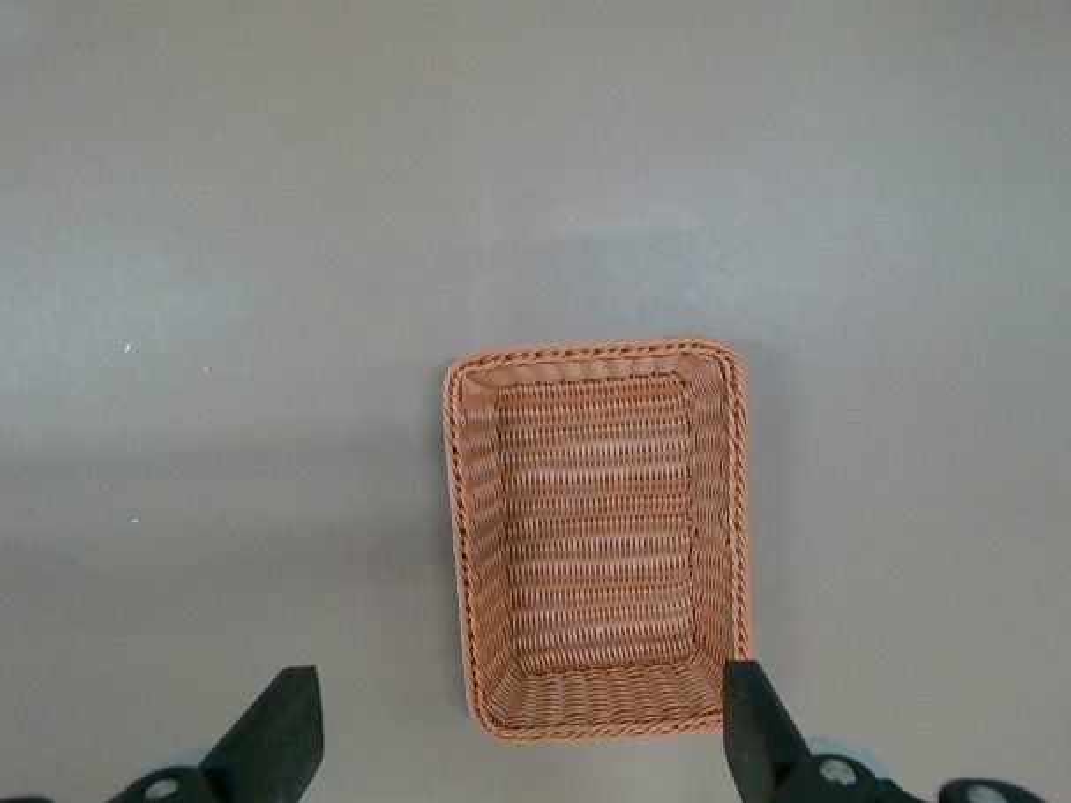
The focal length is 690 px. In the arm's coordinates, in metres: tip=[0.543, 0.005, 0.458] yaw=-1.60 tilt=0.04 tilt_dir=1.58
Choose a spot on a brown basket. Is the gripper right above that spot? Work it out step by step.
Brown basket: at (597, 454)
Where the gripper would land: (574, 434)
Error right in the image ≈ 0.020 m
Error up in the image ≈ -0.017 m
Image right, in the arm's axes = (cos(yaw), sin(yaw)) = (cos(-1.60), sin(-1.60)) = (-0.029, -1.000)
Image up, in the arm's axes = (-sin(yaw), cos(yaw)) = (1.000, -0.029)
Move = error right * image right + error up * image up = 0.020 * (-0.029, -1.000) + (-0.017) * (1.000, -0.029) = (-0.018, -0.020) m
New position = tip + move = (0.543, 0.005) + (-0.018, -0.020) = (0.525, -0.015) m
Distance to move = sqrt((-0.018)^2 + (-0.020)^2) = 0.027 m
Lined up (within 0.02 m)? 0.027 >= 0.02, so no
